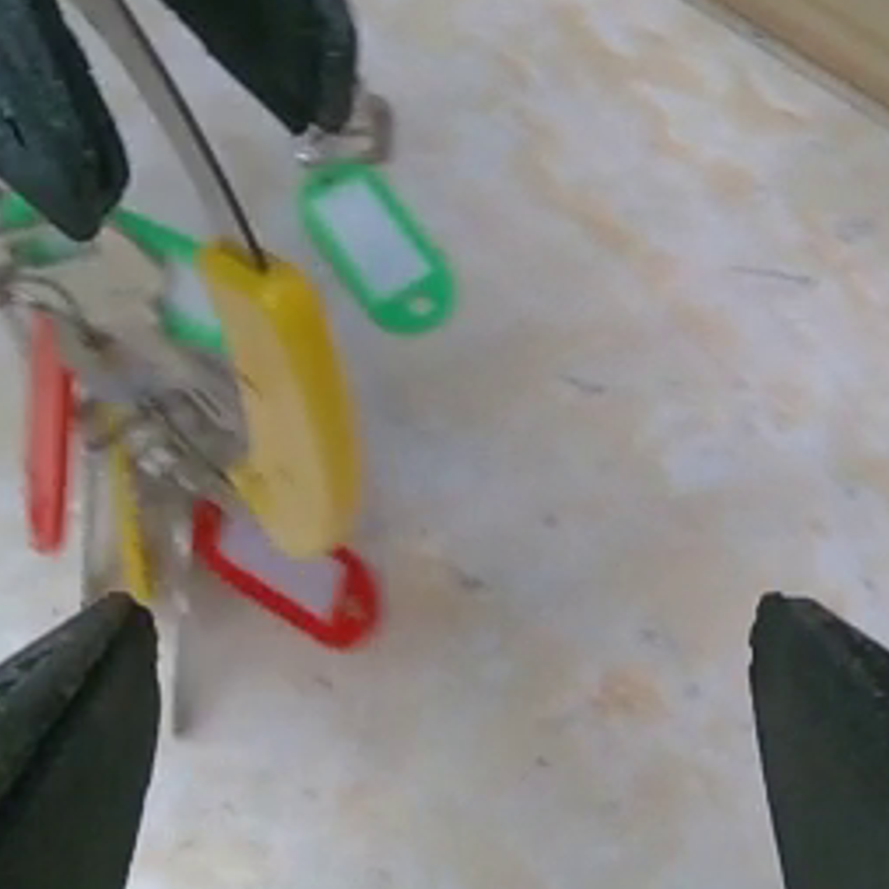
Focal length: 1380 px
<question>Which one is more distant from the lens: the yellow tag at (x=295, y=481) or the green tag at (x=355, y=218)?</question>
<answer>the green tag</answer>
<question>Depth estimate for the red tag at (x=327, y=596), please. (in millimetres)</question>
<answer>approx. 290 mm</answer>
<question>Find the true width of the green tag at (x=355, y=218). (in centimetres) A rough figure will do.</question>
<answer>approx. 2 cm</answer>
